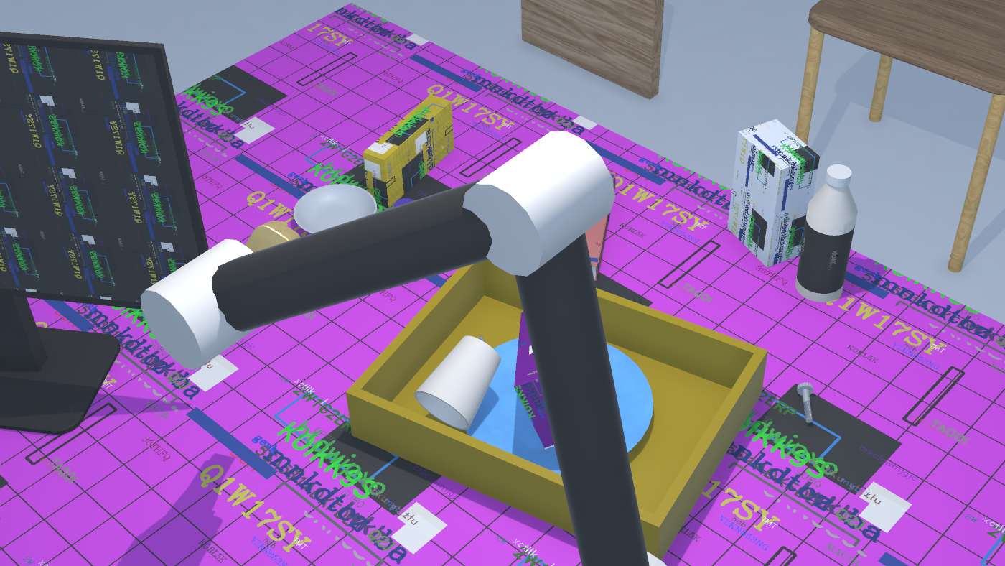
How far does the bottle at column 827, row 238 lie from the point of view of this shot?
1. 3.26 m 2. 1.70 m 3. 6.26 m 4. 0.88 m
2
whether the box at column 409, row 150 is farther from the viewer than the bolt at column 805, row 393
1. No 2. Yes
2
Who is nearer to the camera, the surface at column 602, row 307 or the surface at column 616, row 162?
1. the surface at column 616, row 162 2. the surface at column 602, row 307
2
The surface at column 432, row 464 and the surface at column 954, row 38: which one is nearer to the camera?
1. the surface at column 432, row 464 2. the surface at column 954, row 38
1
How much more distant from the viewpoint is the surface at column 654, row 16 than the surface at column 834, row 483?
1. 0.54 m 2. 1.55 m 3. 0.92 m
2
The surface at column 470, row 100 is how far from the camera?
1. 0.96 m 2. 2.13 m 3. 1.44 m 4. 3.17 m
2
